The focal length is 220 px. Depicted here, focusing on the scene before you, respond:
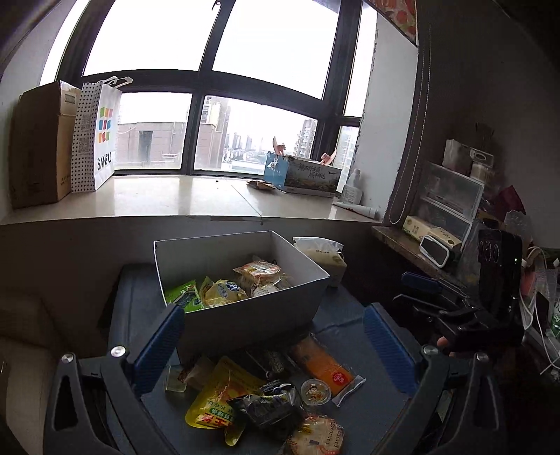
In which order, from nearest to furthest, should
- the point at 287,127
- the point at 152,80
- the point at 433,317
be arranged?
the point at 433,317 → the point at 152,80 → the point at 287,127

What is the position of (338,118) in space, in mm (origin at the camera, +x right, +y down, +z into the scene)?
(360, -709, 1052)

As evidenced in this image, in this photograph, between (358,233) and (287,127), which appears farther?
(287,127)

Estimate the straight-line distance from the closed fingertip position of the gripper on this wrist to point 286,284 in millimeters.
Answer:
330

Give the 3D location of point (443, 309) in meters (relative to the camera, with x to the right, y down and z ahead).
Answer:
(0.147, 0.059, 0.140)

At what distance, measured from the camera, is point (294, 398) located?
22.2 cm

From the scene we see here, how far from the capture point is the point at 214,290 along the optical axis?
396 mm

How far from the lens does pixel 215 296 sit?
0.388m

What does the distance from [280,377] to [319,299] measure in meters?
0.174

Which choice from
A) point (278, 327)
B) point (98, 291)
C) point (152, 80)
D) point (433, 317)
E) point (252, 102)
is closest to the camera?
point (433, 317)

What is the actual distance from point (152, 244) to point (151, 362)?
0.498 m

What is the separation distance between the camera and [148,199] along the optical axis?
0.552m

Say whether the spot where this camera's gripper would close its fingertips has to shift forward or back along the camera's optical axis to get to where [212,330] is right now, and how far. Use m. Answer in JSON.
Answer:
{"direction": "forward", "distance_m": 0.153}

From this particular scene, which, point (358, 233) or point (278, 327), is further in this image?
point (358, 233)

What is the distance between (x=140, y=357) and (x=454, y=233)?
103.5 cm

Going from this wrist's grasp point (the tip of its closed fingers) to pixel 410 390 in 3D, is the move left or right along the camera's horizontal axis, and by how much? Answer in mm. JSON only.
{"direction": "right", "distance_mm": 52}

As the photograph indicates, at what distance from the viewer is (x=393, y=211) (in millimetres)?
820

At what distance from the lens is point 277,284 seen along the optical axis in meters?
0.428

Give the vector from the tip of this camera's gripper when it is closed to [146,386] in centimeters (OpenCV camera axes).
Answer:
(-5.1, 2.2, -7.2)

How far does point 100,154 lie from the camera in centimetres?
55.8

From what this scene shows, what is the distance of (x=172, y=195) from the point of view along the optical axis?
619 millimetres

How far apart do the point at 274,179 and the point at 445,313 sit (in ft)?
3.072

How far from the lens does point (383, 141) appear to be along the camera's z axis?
790 millimetres

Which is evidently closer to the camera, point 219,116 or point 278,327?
point 278,327

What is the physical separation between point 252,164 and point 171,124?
1.591 feet

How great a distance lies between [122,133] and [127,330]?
0.915m

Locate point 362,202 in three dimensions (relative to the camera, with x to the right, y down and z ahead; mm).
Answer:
(402, -189, 937)
